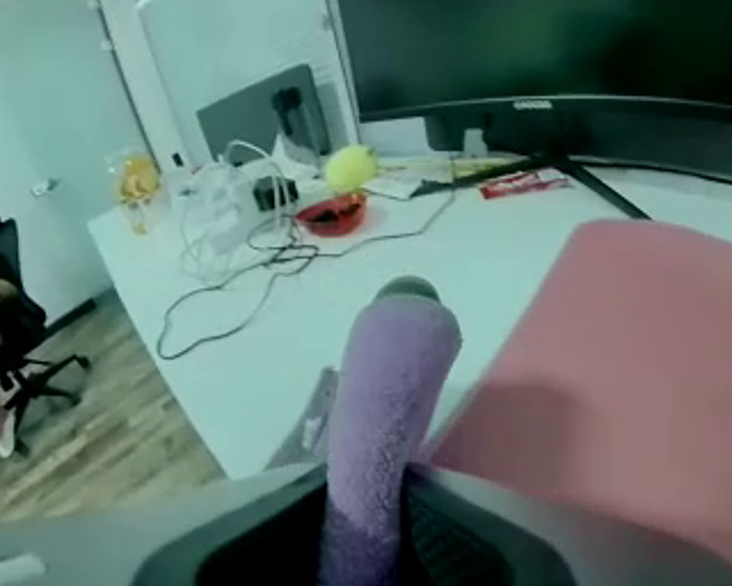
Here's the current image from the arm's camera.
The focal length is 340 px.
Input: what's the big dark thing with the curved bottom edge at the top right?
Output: It's a computer monitor on a stand.
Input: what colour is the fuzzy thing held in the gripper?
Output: Light purple
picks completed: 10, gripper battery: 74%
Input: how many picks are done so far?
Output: 10 picks are completed.
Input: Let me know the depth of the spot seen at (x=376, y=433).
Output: 88 mm
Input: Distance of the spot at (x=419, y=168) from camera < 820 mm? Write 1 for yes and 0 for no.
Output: 1
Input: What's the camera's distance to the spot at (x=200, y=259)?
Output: 506 mm
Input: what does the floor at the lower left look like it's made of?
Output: It looks like wood or wood-effect planks.
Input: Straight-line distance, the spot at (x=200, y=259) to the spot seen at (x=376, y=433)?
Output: 499 mm
